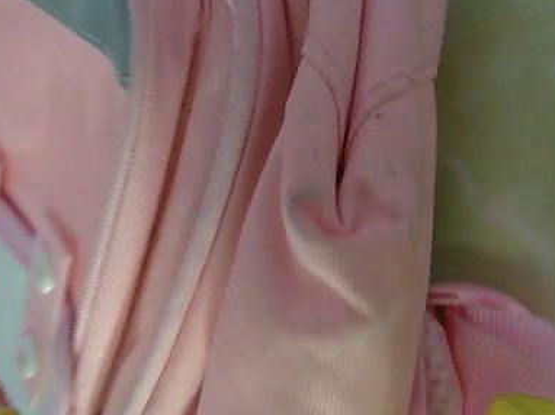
<question>Please tell me the depth of point x=517, y=39 as seen from the camera. (Unit: cm) Roughly is fine.</question>
<answer>About 12 centimeters</answer>
<question>Tell me the distance from the camera to point x=262, y=45. (Unit: cm) Roughly is fine.</question>
<answer>About 11 centimeters</answer>
<question>For this image, determine the depth of point x=513, y=228. (Unit: cm) Roughly is fine.</question>
<answer>About 13 centimeters</answer>
<question>Range to point x=345, y=31 in cm? Roughly is fine.</question>
<answer>About 10 centimeters</answer>
